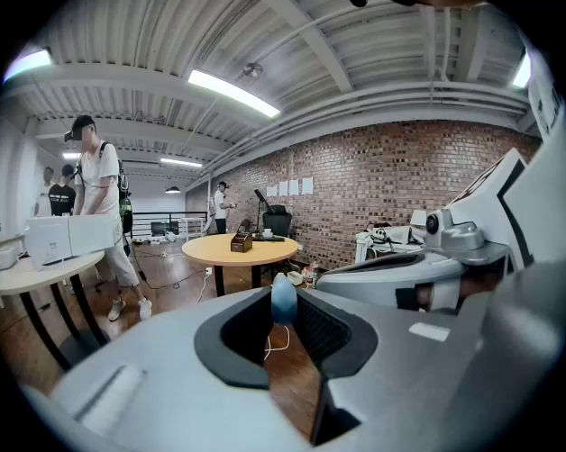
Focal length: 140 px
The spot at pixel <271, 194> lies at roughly 294 cm from the camera.
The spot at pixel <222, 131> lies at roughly 279 cm from the camera.
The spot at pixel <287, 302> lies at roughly 9 cm from the camera.
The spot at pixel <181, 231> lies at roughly 392 cm from the camera.
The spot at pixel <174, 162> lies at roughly 294 cm from the camera.
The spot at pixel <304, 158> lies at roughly 237 cm from the camera.
